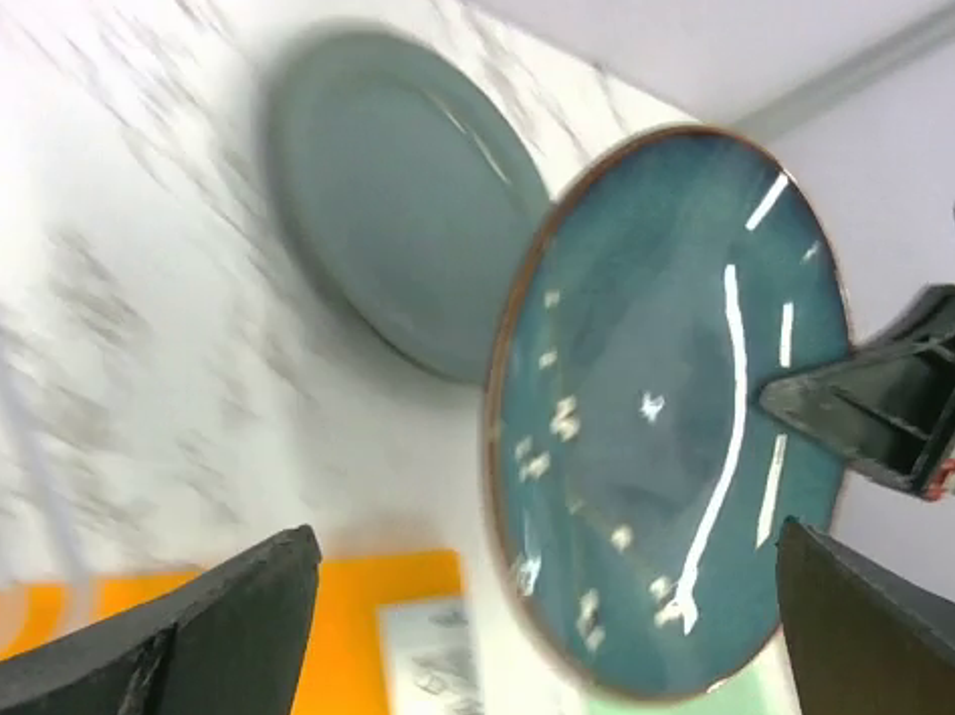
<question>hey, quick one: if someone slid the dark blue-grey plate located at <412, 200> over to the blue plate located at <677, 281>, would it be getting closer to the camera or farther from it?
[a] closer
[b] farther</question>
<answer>a</answer>
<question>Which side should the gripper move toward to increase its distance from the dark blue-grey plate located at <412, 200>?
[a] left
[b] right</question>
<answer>b</answer>
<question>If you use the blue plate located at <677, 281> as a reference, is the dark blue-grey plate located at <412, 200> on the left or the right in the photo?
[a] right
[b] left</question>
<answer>b</answer>
